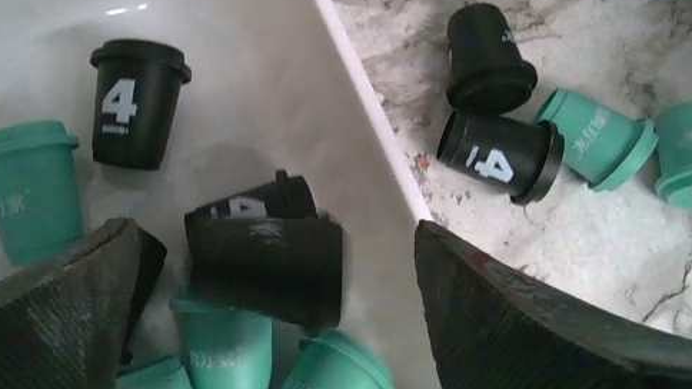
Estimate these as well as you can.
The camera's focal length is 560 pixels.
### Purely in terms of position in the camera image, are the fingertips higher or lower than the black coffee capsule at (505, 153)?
Lower.

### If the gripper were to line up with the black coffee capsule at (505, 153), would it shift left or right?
Right.

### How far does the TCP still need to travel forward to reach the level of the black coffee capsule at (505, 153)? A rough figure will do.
2 inches.

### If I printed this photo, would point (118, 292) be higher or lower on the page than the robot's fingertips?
Lower.

